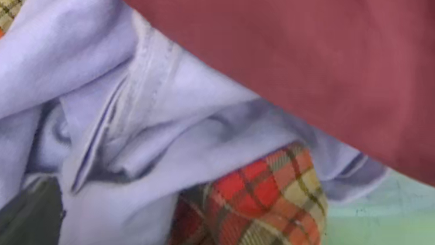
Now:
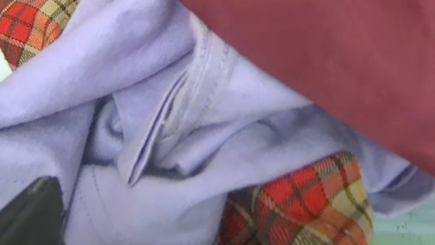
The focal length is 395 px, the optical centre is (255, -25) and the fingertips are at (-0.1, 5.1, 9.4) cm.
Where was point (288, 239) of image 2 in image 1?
[237, 235]
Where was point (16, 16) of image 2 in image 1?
out of view
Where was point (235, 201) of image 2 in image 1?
[188, 199]
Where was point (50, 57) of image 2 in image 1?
out of view
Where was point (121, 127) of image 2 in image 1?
[69, 132]
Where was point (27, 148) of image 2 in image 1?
out of view
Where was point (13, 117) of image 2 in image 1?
out of view
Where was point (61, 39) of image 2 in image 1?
out of view
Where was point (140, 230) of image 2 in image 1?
[86, 238]
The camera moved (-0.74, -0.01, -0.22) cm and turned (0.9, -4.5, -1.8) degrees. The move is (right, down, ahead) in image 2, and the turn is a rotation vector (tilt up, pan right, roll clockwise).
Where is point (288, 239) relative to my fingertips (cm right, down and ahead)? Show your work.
Same point in image 1: (237, 235)
Lens distortion: small
Without the rotation = (237, 235) rotated by (-0.9, 4.5, 1.8) degrees = (260, 243)
Parallax in x = 260 - 288 = -28 px
Pixels from centre = 260 - 255 = 5 px
Depth = (focal length * move right - pixels from centre * move ahead) / parallax = (395 * (-0.74) - 5 * (-0.22)) / (-28) = (-292.3 - (-1.1)) / (-28) = -291.2 / (-28) = 10.4 cm
Right of the camera ~ 0.9 cm
Down from the camera ~ 6.5 cm
Offset = (right, down, depth) - fingertips = (0.9, 6.5, 10.4) - (-0.1, 5.1, 9.4) = (1.0, 1.4, 1.0) cm
If I closed now, would that point be between the fingertips? maybe
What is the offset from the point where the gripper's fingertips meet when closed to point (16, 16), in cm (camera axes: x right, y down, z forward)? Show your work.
Same point in image 1: out of view, so can't triangulate
Depth by eye ~ 19.7 cm
Right of the camera = (x - centre x) * depth / focal length = (16 - 255) * 19.7 / 395 = -11.9 cm
Down from the camera = (y - centre y) * depth / focal length = (16 - (-25)) * 19.7 / 395 = 2.0 cm
Offset = (right, down, depth) - fingertips = (-11.9, 2.0, 19.7) - (-0.1, 5.1, 9.4) = (-11.8, -3.1, 10.3) cm
If I closed now, would that point be between the fingertips? no
